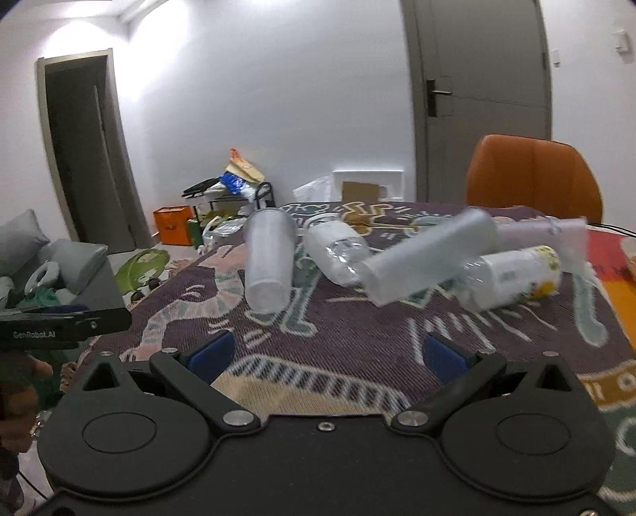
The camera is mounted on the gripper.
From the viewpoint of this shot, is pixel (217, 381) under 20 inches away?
yes
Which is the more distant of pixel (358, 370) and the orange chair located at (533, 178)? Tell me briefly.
Probably the orange chair located at (533, 178).
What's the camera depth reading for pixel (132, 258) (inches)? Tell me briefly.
About 92.1 inches from the camera.
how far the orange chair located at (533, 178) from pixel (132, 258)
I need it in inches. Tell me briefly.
About 115.2 inches.
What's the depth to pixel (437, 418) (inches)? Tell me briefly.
2.2 inches.
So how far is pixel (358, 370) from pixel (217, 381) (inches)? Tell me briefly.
Around 5.4 inches, point to point.
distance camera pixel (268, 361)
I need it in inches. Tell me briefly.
11.1 inches from the camera.
